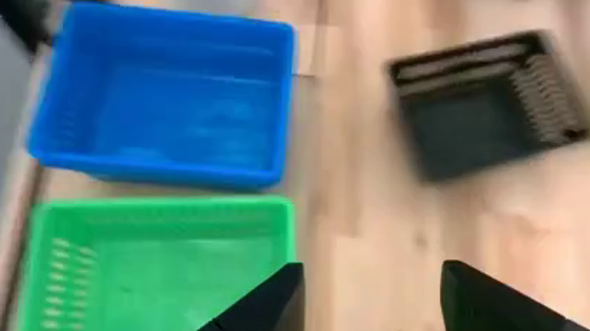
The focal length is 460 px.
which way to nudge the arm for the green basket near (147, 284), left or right Left.
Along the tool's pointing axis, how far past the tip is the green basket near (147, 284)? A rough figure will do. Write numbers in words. Nineteen centimetres.
